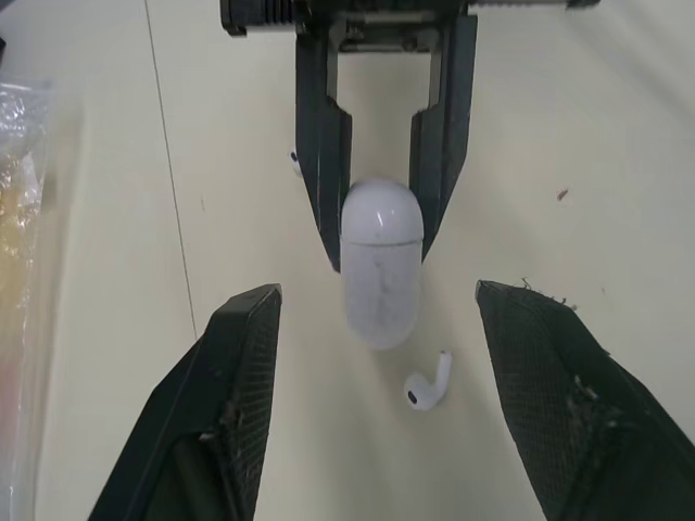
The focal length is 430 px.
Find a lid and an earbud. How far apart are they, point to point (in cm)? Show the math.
Lid: pixel (382, 214), depth ~ 10.6 cm
Earbud: pixel (424, 395), depth ~ 20.0 cm
Offset in the image plane ~ 7.9 cm
Depth offset = 20.0 - 10.6 = 9.4 cm
Distance = sqrt(offset in the image plane**2 + depth offset**2) = sqrt(7.9**2 + 9.4**2) = 12.3 cm
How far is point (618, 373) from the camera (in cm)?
6.3
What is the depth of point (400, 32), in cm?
12.3
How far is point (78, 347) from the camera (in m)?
0.31
